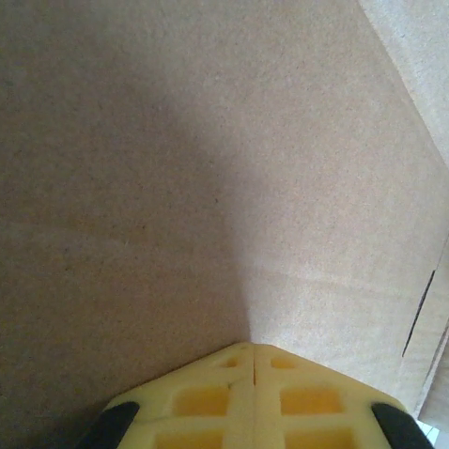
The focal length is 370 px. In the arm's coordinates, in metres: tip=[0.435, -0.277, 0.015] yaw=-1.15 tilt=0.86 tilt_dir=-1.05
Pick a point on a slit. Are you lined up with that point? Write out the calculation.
Slit: pixel (425, 291)
Where the gripper would land if it went straight down: (239, 355)
Offset right in the picture ≈ 0.172 m
Offset up in the picture ≈ -0.059 m (measured in the arm's xy plane; from this camera angle, the point appears above the landing spot)
Picture right, in the arm's axes = (cos(yaw), sin(yaw)) = (cos(-1.15), sin(-1.15)) = (0.408, -0.913)
Picture up, in the arm's axes = (-sin(yaw), cos(yaw)) = (0.913, 0.408)
Move = offset right · picture right + offset up · picture up = 0.172 · (0.408, -0.913) + (-0.059) · (0.913, 0.408) = (0.016, -0.181) m
New position = tip + move = (0.435, -0.277) + (0.016, -0.181) = (0.451, -0.458) m
Distance to move = √(0.016² + (-0.181)²) = 0.182 m
Lined up (within 0.02 m)? 0.182 ≥ 0.02, so no
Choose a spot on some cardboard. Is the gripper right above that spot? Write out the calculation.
Cardboard: pixel (183, 178)
Where the gripper would land if it went straight down: (239, 355)
Offset right in the picture ≈ -0.015 m
Offset up in the picture ≈ 0.050 m
Picture right, in the arm's axes = (cos(yaw), sin(yaw)) = (cos(-1.15), sin(-1.15)) = (0.408, -0.913)
Picture up, in the arm's axes = (-sin(yaw), cos(yaw)) = (0.913, 0.408)
Move = offset right · picture right + offset up · picture up = -0.015 · (0.408, -0.913) + 0.050 · (0.913, 0.408) = (0.040, 0.034) m
New position = tip + move = (0.435, -0.277) + (0.040, 0.034) = (0.475, -0.243) m
Distance to move = √(0.040² + 0.034²) = 0.052 m
Lined up (within 0.02 m)? 0.052 ≥ 0.02, so no
